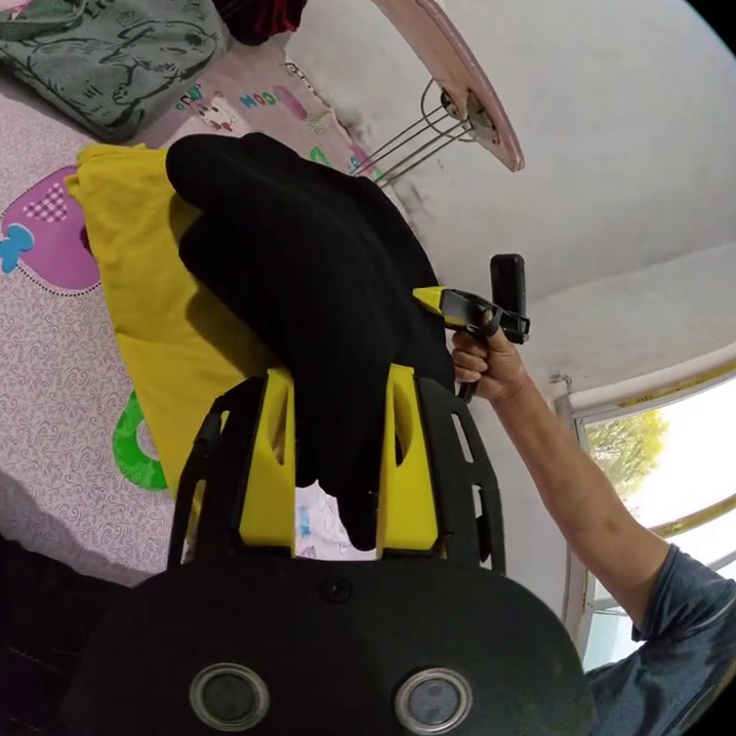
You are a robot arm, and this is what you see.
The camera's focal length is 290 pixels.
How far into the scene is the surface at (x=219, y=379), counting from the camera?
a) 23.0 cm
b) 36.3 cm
a
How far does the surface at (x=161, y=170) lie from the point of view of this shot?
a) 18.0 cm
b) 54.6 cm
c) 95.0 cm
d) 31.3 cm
a
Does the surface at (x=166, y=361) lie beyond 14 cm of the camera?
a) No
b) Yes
b
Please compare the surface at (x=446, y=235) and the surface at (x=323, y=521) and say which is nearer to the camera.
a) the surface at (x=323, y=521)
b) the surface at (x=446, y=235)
a
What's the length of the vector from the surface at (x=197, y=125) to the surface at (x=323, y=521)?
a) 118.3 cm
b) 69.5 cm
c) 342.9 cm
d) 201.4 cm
b
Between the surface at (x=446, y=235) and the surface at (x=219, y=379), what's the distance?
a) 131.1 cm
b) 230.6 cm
a
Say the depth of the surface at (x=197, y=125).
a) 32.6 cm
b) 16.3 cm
a
